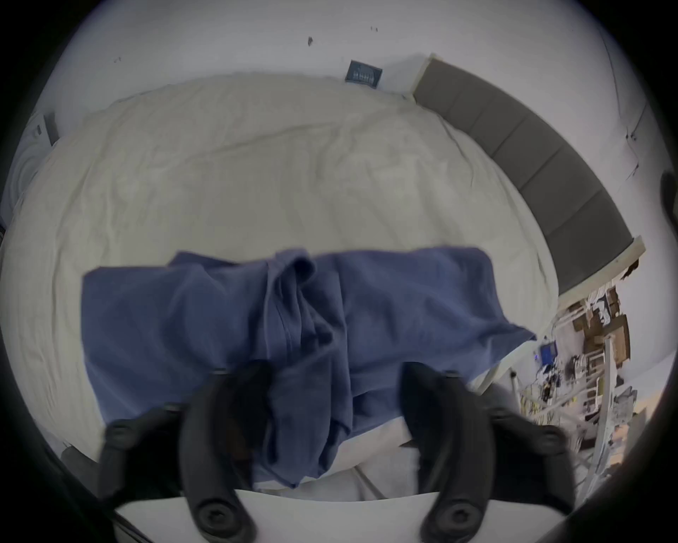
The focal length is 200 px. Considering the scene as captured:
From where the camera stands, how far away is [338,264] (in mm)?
171

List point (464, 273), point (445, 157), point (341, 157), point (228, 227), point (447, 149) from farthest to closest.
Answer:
point (447, 149), point (445, 157), point (341, 157), point (464, 273), point (228, 227)

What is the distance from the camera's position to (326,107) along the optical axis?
34.9 centimetres

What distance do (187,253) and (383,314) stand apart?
0.17m

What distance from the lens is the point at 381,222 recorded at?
229mm

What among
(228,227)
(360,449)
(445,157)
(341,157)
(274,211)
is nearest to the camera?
(360,449)

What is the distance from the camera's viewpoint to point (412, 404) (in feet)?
0.25

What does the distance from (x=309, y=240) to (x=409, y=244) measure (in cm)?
11.8

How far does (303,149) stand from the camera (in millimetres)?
251

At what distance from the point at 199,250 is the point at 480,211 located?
46.4 cm

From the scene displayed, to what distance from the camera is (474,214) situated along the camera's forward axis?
1.048 feet

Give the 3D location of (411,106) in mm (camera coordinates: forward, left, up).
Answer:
(592, -290, 665)

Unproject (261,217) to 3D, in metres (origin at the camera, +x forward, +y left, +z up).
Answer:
(0.186, 0.077, 0.054)

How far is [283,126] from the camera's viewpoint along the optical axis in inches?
10.61

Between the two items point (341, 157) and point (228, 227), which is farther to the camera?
point (341, 157)

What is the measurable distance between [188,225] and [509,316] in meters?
0.43

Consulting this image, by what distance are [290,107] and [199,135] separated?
0.20m

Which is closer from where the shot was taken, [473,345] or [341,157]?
[473,345]

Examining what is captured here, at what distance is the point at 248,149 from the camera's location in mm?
224

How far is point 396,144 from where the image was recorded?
33.7cm

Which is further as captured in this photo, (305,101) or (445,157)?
(445,157)

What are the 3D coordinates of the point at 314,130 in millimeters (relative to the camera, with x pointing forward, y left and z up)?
(283, 41, 239)

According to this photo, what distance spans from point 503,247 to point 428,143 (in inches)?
11.95
